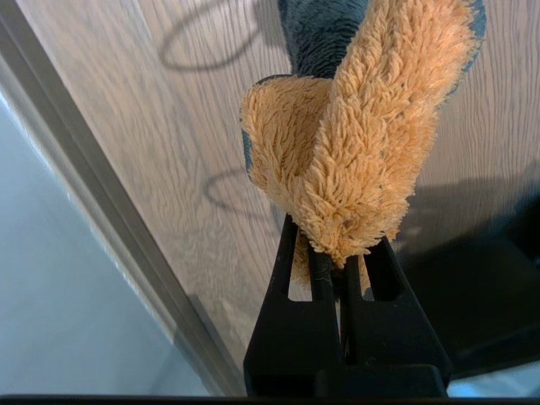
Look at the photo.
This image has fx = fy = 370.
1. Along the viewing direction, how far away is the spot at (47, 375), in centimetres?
37.1 centimetres
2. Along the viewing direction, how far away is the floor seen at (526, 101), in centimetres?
40.9 centimetres
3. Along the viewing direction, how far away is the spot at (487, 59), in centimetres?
38.3 centimetres
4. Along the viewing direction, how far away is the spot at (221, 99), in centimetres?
42.9 centimetres
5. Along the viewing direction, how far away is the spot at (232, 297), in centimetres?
64.6 centimetres
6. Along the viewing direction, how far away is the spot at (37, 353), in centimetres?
36.4 centimetres
